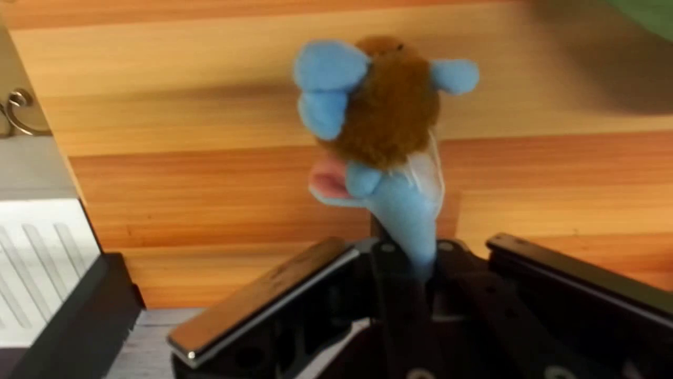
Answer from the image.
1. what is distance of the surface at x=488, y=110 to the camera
16.6 centimeters.
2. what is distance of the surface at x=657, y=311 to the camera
9.4 centimeters.
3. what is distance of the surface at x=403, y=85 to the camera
12.9 centimeters.
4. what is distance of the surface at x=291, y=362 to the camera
10.0 centimeters.
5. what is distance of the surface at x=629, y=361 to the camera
9.1 centimeters.
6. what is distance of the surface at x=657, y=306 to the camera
9.6 centimeters.
